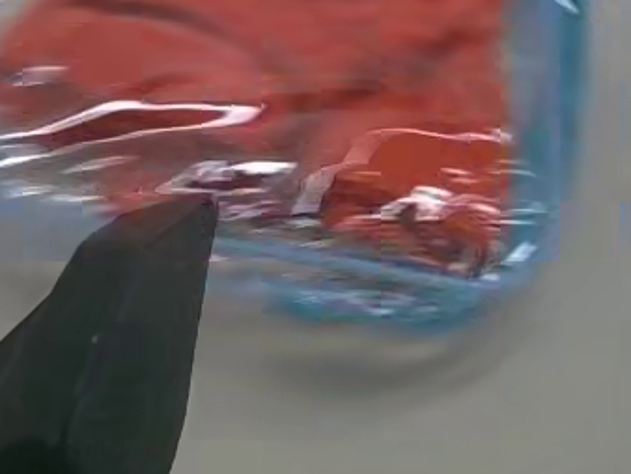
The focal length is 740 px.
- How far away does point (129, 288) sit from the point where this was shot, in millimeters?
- Approximately 72 mm
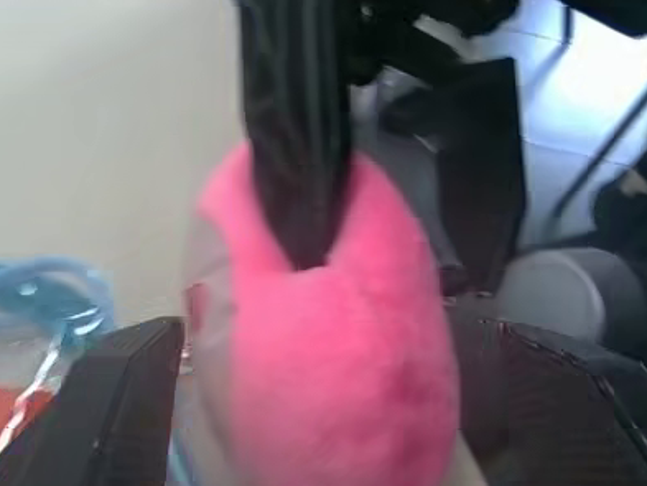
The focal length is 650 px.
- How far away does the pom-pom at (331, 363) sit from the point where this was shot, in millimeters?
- Approximately 109 mm
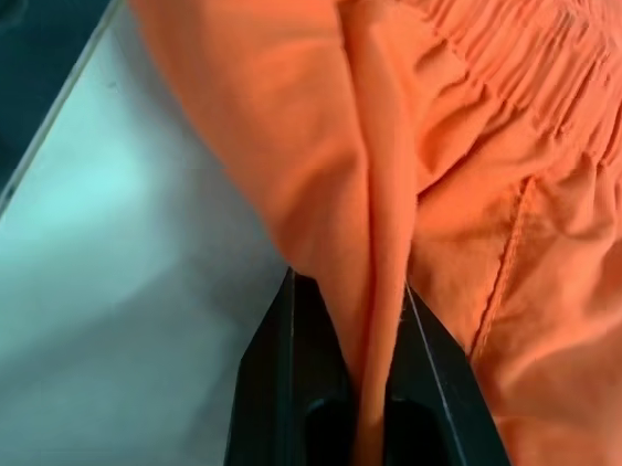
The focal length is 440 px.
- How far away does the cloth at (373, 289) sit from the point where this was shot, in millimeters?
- Approximately 64 mm
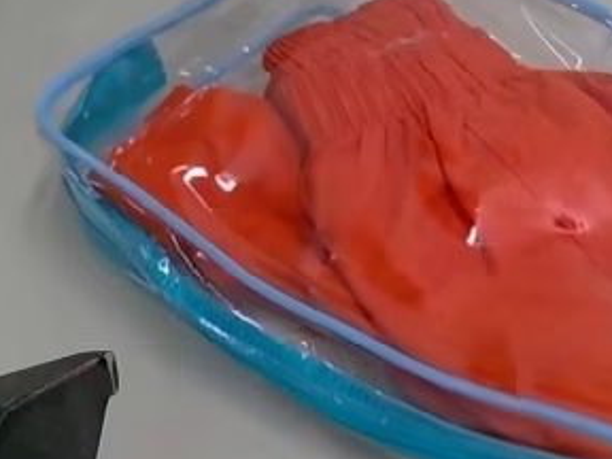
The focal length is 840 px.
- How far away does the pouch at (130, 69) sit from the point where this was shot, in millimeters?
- Approximately 290 mm
